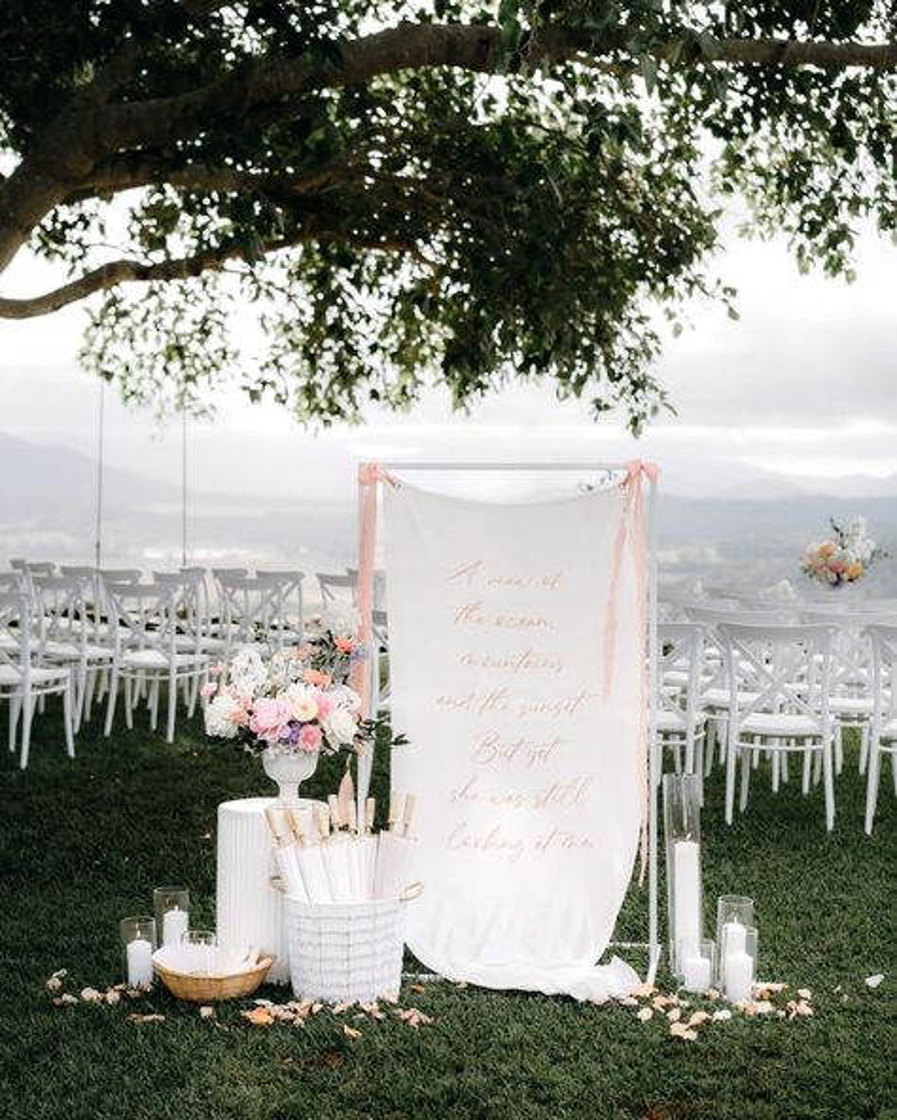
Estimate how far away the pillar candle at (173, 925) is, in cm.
399.6
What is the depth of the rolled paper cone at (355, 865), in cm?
396.7
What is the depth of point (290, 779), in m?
3.99
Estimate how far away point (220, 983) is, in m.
3.77
